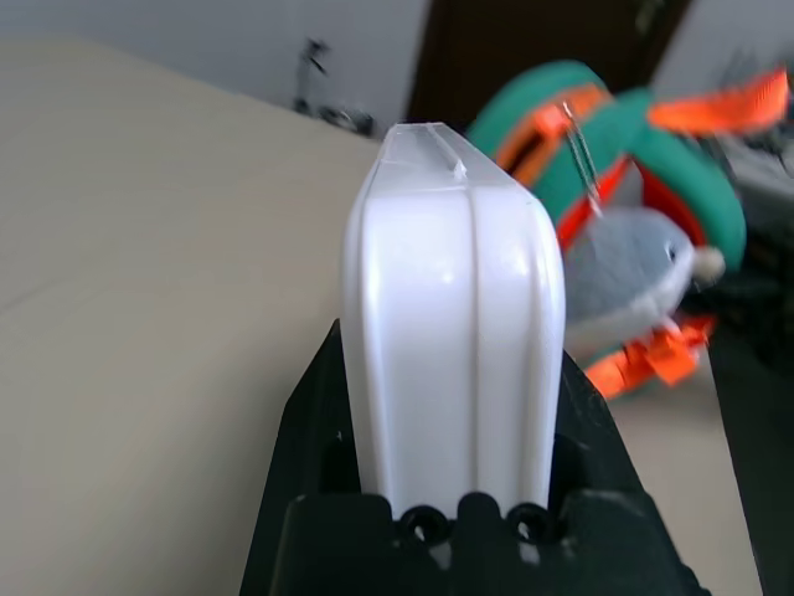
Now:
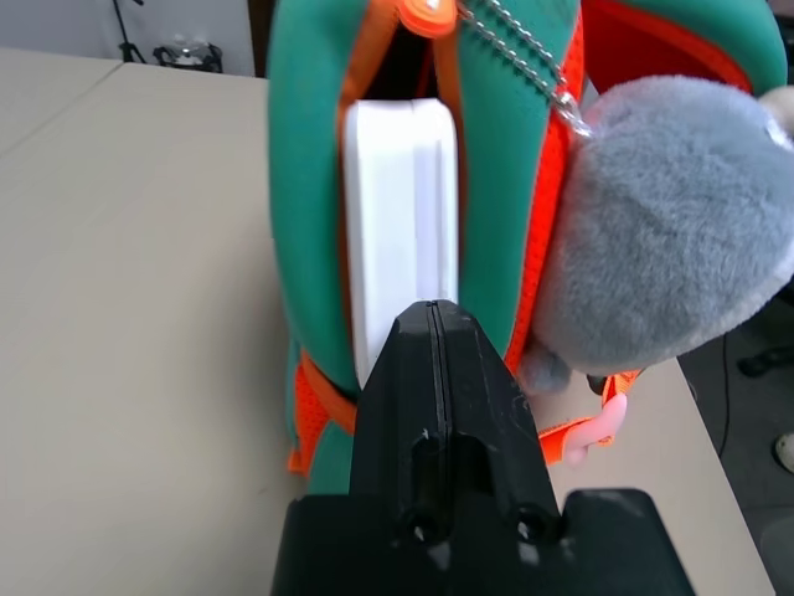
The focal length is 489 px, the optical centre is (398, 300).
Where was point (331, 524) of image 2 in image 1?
on the gripper
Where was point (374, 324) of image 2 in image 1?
[512, 336]
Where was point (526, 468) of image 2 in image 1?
on the gripper
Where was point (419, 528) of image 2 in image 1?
on the gripper
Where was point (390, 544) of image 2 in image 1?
on the gripper
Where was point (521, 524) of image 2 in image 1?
on the gripper
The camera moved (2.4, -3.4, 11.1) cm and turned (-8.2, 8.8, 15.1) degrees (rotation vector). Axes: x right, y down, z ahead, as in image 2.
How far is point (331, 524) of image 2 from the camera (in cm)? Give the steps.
In image 1: it moves with the camera, so can't triangulate
Depth by eye ≈ 6.2 cm
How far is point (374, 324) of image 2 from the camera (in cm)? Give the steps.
In image 1: (512, 336)
Lens distortion: small
Corrected for the turn = (512, 336) rotated by (8.2, -8.8, -15.1) degrees = (432, 246)
Parallax in y = 246 - 324 = -78 px
Pixels from centre = 246 - 300 = -54 px
Depth = (focal length * move down - pixels from centre * move ahead) / parallax = (489 * (-3.4) - (-54) * 11.1) / (-78) = (-1662.6 - (-599.4)) / (-78) = -1063.2 / (-78) = 13.6 cm
